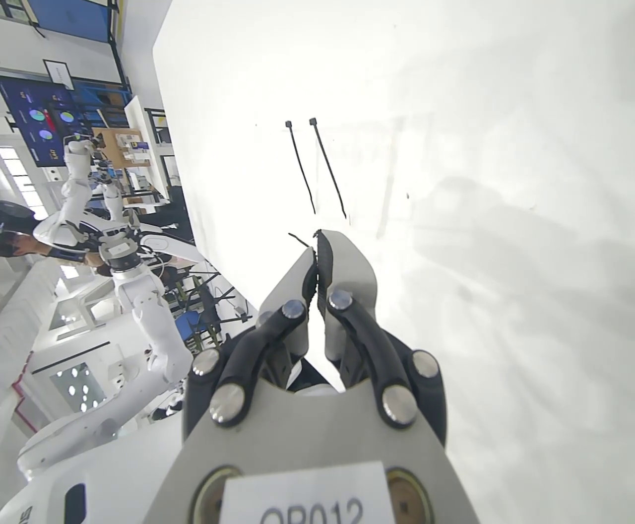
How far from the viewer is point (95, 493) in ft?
1.243

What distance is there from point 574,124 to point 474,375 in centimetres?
16.7

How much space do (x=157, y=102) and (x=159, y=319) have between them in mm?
3600

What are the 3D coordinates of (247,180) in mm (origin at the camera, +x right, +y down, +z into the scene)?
(-121, -113, 369)

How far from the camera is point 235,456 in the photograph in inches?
2.03

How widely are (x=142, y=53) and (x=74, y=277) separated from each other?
4.442 metres

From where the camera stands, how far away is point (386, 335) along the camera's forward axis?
0.250 feet

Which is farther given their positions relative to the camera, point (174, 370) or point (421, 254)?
point (174, 370)

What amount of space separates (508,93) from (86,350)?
22.422 ft

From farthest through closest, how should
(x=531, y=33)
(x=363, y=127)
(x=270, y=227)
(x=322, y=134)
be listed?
1. (x=270, y=227)
2. (x=322, y=134)
3. (x=363, y=127)
4. (x=531, y=33)

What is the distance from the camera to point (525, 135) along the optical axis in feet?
0.382

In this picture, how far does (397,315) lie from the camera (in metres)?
0.207

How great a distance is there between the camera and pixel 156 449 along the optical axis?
0.447m

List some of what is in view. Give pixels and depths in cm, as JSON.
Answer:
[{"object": "white table", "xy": [446, 100], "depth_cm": 13.8}]

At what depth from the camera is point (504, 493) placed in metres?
0.173

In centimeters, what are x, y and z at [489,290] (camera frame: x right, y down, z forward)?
(11.1, 2.7, 14.7)

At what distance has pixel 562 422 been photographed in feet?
0.438

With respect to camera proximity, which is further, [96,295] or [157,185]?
[96,295]
